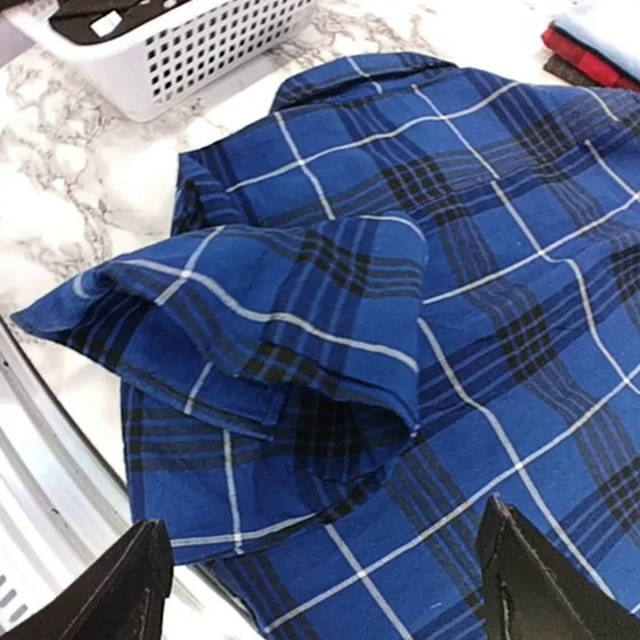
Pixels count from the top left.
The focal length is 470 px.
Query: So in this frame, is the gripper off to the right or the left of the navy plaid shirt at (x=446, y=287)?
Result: Left
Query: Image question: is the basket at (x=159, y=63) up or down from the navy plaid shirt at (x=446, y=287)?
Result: Up
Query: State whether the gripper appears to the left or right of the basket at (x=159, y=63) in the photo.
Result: Right
